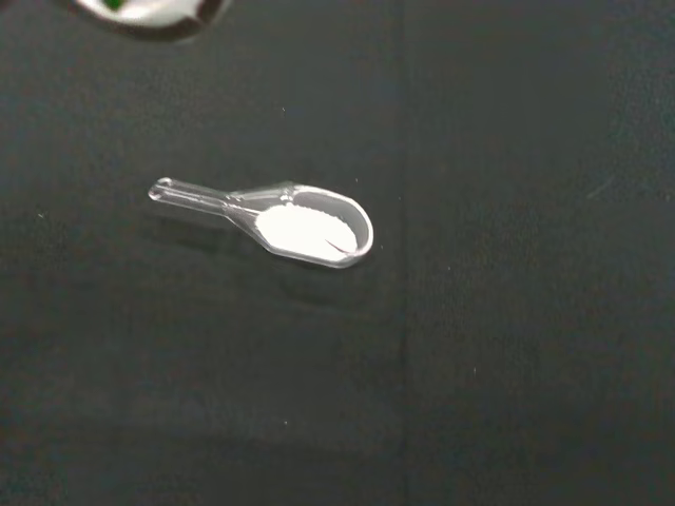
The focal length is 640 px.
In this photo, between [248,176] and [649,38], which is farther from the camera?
[649,38]

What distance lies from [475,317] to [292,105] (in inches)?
6.20

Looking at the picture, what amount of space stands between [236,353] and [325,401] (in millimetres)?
44

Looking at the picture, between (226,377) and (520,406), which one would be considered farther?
(520,406)

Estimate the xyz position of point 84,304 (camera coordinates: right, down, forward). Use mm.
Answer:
(-110, 22, 279)

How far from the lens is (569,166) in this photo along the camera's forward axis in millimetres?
402

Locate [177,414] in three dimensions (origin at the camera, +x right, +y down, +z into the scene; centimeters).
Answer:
(-6.7, 6.6, 26.5)

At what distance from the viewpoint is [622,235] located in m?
0.383

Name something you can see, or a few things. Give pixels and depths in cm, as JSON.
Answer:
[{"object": "black cloth", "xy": [505, 347], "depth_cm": 32.2}]

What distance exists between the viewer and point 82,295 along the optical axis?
281mm

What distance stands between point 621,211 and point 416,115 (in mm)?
138

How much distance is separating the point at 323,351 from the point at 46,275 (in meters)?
0.125

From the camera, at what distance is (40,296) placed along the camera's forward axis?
276 mm

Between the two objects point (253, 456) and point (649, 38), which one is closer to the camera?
point (253, 456)

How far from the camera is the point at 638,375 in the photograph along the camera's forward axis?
33.4 centimetres

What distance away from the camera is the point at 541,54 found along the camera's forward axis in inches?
17.87

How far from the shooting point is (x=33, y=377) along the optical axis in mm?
258

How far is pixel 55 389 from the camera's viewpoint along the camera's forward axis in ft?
0.848
